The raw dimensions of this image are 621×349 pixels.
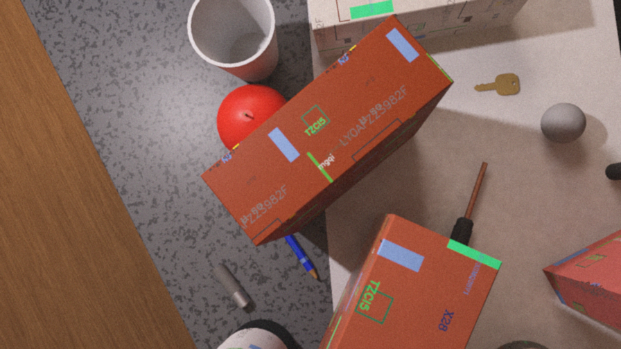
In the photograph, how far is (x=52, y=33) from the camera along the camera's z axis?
0.55 m

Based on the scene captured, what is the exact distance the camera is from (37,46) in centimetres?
140.2

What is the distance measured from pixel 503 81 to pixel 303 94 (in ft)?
0.93

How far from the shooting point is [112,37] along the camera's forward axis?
0.55 metres

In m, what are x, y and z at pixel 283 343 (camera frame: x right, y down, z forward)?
(-0.026, 0.163, 0.462)

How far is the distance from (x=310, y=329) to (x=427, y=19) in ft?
1.09

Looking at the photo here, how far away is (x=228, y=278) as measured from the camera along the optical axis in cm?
49.8

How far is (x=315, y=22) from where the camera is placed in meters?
0.44

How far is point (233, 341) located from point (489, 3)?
1.248ft

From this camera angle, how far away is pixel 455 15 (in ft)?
1.49

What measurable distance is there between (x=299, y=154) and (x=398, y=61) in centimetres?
8.5

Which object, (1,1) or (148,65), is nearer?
(148,65)

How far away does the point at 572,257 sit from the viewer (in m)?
0.47

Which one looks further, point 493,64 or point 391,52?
point 493,64

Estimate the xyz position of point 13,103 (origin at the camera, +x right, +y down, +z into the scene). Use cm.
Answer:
(-86.6, -20.7, 139.6)

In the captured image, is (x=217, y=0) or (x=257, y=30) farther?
(x=257, y=30)

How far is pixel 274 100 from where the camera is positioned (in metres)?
0.46
